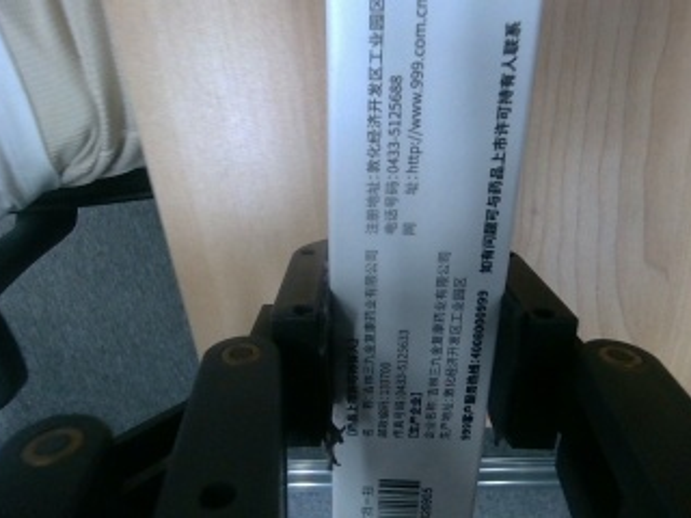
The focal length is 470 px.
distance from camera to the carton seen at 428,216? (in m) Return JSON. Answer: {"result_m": 0.078}
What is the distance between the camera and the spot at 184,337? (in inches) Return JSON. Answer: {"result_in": 37.7}
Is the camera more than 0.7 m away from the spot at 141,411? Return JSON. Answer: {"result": true}
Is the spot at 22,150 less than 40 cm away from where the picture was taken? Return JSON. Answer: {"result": true}
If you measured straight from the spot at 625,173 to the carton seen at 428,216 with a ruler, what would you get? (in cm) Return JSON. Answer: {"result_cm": 18.7}
